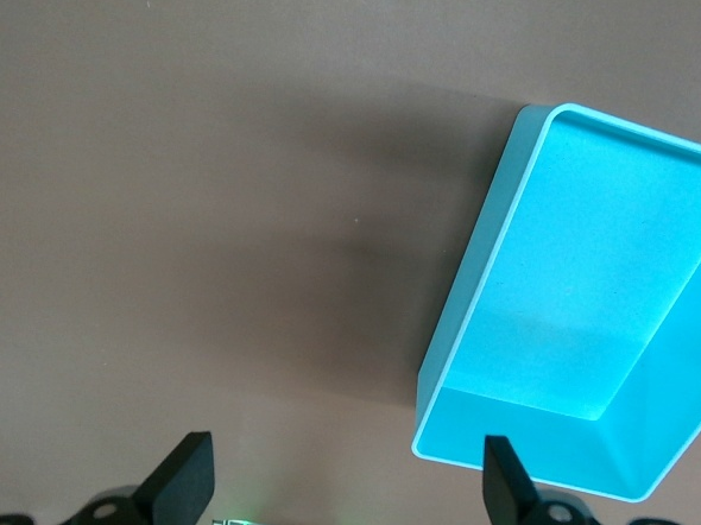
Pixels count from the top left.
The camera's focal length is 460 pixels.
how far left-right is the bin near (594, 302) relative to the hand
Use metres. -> 0.226 right
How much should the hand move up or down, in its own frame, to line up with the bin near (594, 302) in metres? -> 0.003 up
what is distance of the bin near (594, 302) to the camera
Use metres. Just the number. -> 0.460
